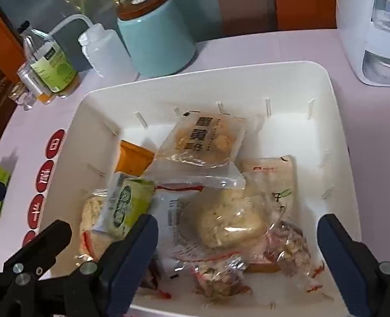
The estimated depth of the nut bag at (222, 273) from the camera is 0.202 meters.
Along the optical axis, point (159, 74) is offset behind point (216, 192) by 0.164 meters.
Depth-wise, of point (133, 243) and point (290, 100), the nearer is point (133, 243).
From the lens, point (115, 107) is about 0.339 meters away.
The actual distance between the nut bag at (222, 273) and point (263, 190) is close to 0.090 meters.
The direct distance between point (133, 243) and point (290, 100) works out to 0.256 meters.
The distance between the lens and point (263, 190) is 0.238 meters.
